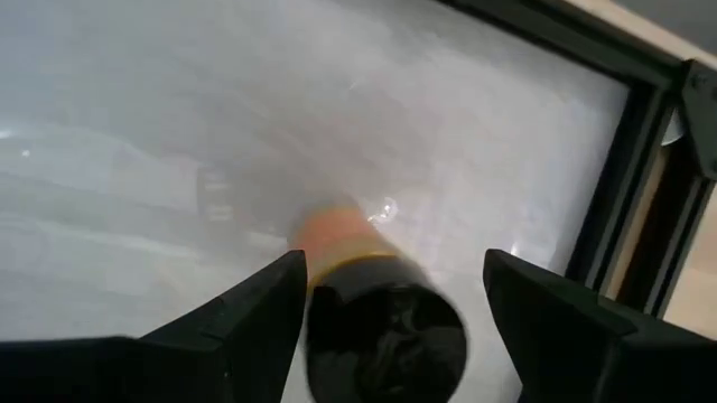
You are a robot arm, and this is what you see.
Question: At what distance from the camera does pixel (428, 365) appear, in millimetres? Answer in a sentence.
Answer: The camera sees pixel (428, 365) at a depth of 93 mm.

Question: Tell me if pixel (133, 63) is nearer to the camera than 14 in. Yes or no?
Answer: Yes.

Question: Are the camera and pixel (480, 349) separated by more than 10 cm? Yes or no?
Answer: Yes.

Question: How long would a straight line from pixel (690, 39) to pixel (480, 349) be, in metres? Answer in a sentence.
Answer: Pixel (480, 349) lies at a distance from pixel (690, 39) of about 0.248 m.

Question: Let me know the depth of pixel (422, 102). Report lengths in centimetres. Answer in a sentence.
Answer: The camera sees pixel (422, 102) at a depth of 20.2 cm.

